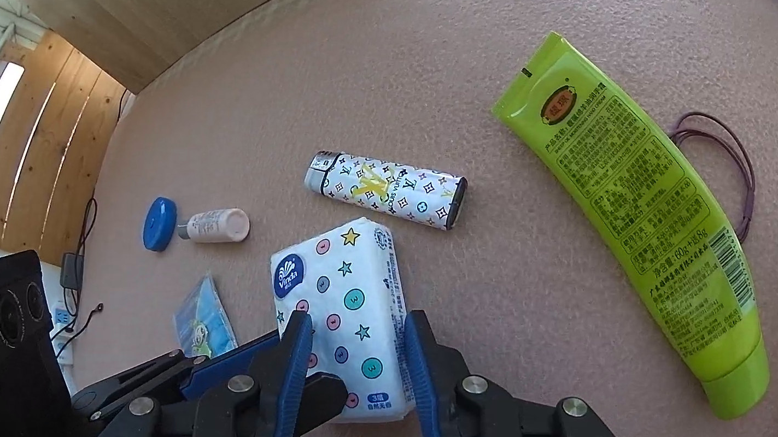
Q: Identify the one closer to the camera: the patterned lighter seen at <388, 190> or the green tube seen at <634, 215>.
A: The green tube.
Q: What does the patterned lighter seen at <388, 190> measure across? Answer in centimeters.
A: 2.3 cm.
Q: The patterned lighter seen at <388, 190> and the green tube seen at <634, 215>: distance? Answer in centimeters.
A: 9.9 cm.
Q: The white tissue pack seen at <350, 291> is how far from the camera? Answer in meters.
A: 0.121 m.
